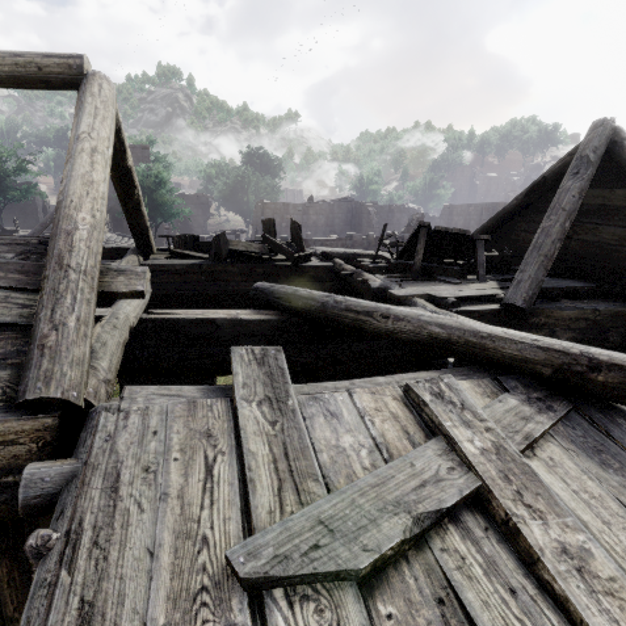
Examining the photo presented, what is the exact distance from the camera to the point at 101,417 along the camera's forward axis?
120 inches

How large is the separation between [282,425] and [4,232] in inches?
1239

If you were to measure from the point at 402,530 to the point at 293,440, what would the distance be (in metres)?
0.96

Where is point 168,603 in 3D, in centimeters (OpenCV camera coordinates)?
(-70, 141, 192)

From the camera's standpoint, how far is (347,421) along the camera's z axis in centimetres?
328

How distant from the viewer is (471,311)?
268 inches

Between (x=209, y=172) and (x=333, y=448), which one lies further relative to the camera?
(x=209, y=172)

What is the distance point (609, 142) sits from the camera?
8.48 meters

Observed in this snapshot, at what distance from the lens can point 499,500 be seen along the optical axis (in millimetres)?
2547

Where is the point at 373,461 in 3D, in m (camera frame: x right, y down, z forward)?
(0.43, 1.06, 2.92)

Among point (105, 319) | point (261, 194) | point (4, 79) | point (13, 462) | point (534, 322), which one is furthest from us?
point (261, 194)

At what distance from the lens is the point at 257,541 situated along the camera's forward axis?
2.17 m

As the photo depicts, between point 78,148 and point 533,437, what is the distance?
549cm

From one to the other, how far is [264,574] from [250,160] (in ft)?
229

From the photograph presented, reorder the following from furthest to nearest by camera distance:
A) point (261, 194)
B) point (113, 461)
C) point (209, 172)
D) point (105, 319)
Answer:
point (209, 172) > point (261, 194) > point (105, 319) > point (113, 461)

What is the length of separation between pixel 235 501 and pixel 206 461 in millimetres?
399

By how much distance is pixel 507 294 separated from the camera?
6.99 m

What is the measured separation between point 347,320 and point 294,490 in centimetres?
305

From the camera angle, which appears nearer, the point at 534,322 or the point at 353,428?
the point at 353,428

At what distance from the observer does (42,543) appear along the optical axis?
2190 mm

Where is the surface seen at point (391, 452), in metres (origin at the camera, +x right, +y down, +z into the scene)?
(0.58, 1.03, 3.03)

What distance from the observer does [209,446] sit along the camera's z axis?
2.85 metres

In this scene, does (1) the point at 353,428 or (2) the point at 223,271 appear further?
(2) the point at 223,271
